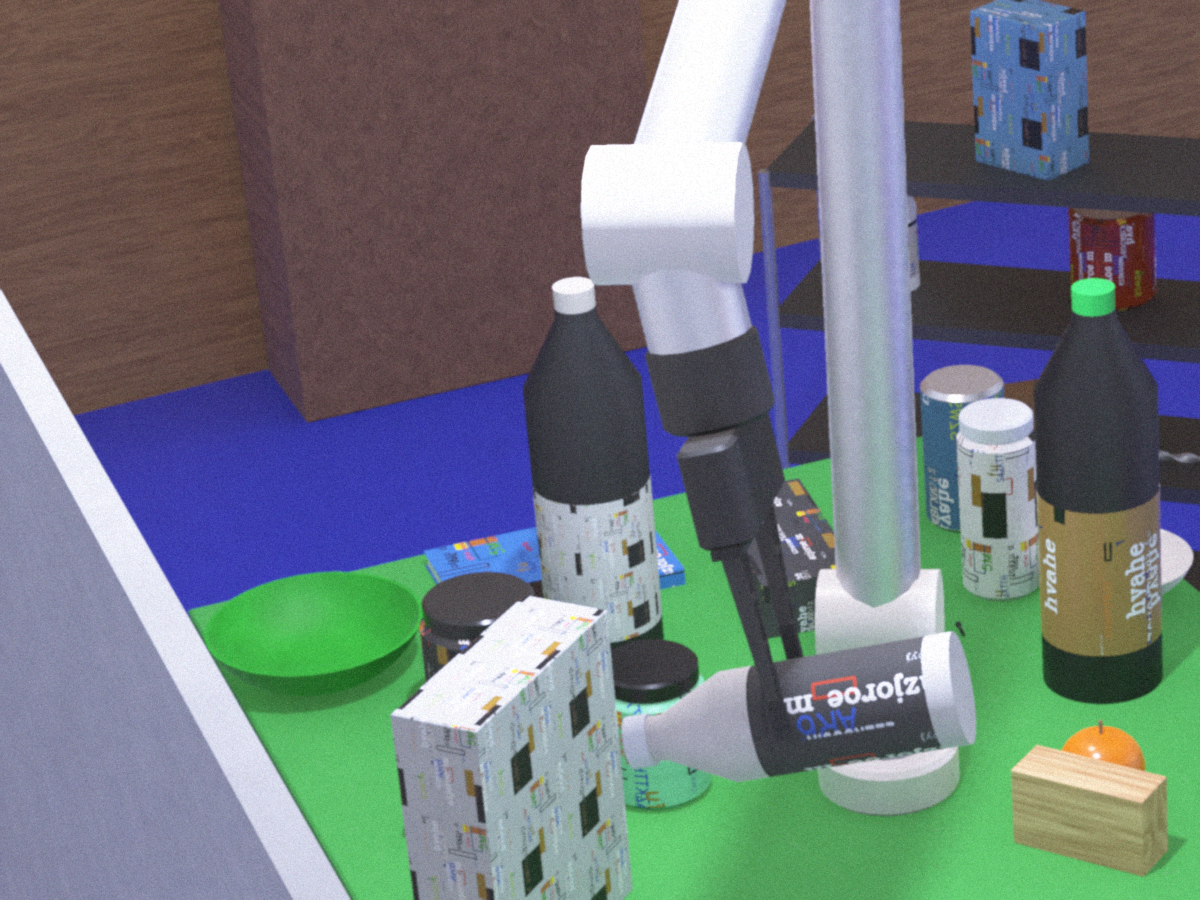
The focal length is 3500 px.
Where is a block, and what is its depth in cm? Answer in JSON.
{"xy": [1090, 810], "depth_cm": 233.7}
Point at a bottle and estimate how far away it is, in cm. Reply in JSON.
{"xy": [1098, 509], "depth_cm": 247.9}
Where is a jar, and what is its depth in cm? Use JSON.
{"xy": [998, 499], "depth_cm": 265.7}
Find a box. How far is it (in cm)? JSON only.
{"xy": [517, 764], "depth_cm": 220.5}
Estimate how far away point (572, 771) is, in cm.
227.1
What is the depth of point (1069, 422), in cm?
245.7
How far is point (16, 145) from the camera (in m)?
5.053
